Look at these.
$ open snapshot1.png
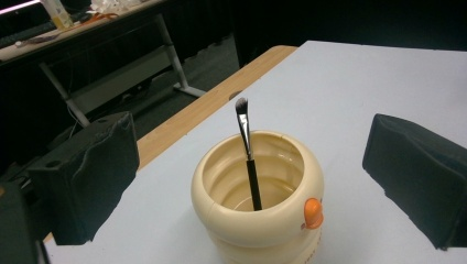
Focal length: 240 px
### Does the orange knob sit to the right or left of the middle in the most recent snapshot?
right

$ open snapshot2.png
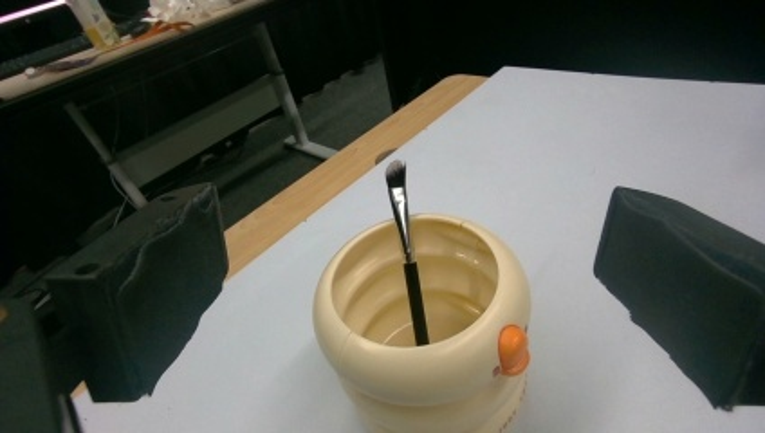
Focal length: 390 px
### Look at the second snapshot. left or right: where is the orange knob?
right

